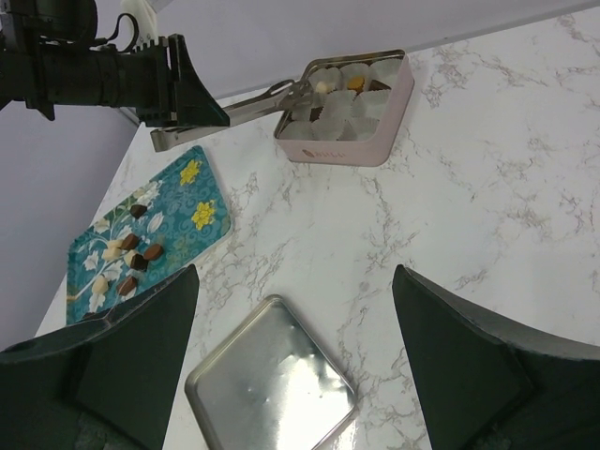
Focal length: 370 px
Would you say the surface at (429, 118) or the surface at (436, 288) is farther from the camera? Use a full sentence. Seen from the camera, of the surface at (429, 118) and the surface at (436, 288) the further one is the surface at (429, 118).
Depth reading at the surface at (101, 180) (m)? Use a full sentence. The surface at (101, 180) sits 0.928 m from the camera.
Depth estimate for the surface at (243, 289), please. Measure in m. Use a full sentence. From the viewpoint of this photo, the surface at (243, 289) is 0.544 m away.
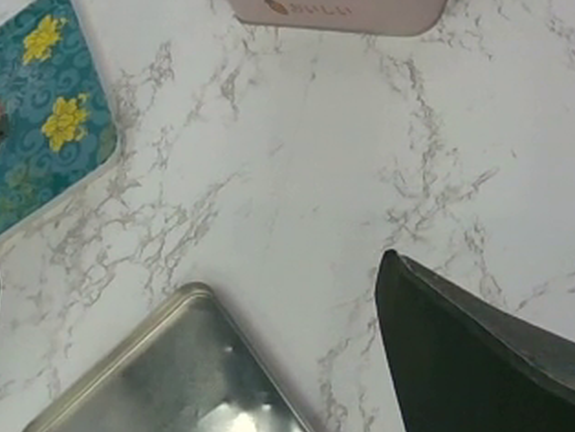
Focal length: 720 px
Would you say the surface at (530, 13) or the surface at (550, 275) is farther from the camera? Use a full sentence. Seen from the camera, of the surface at (530, 13) and the surface at (550, 275) the further one is the surface at (530, 13).
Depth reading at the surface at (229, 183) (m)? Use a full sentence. The surface at (229, 183) sits 0.535 m from the camera.
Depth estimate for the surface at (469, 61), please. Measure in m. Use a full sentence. From the viewpoint of this photo, the surface at (469, 61) is 0.502 m away.
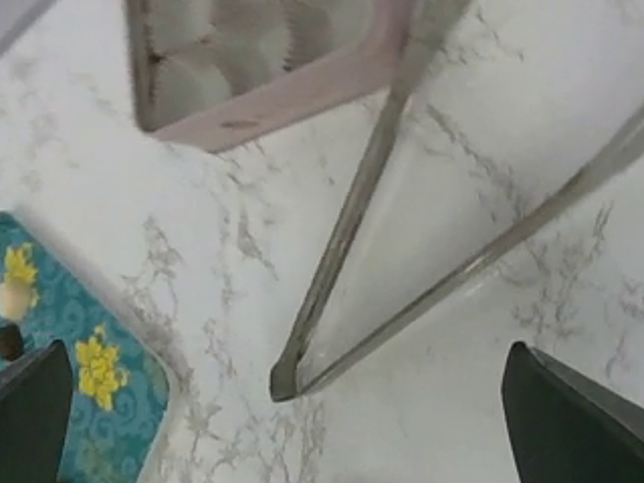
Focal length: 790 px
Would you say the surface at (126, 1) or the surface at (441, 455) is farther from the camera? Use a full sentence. Seen from the camera, of the surface at (126, 1) and the surface at (441, 455) the further one is the surface at (126, 1).
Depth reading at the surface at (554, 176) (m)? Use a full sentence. The surface at (554, 176) sits 0.380 m from the camera.
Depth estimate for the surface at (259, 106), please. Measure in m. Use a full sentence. From the viewpoint of this photo, the surface at (259, 106) is 0.445 m away.
